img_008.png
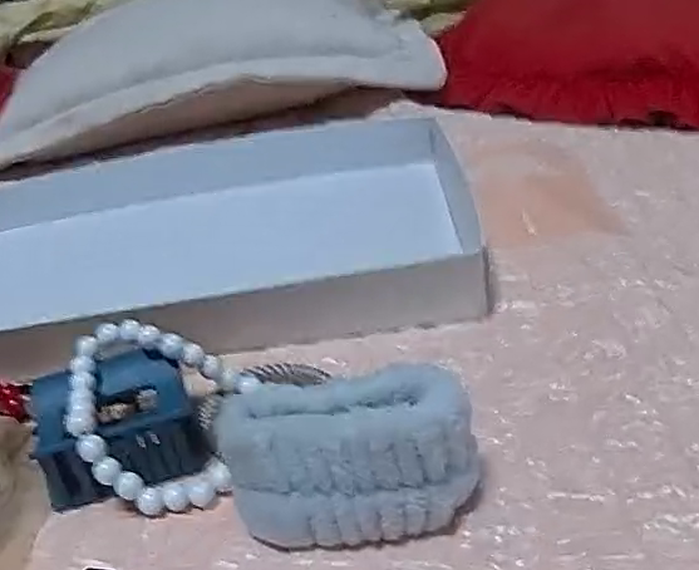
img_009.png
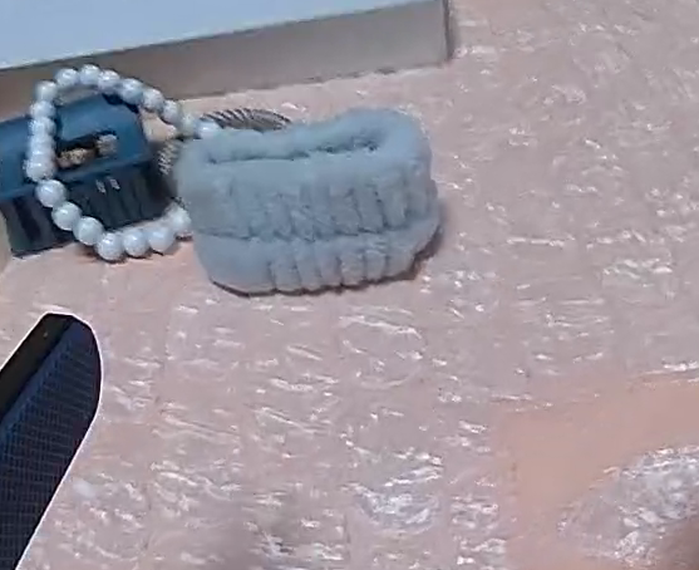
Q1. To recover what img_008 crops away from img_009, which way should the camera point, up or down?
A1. down

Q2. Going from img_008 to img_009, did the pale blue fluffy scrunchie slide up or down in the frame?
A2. up

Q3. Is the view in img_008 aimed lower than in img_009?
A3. no

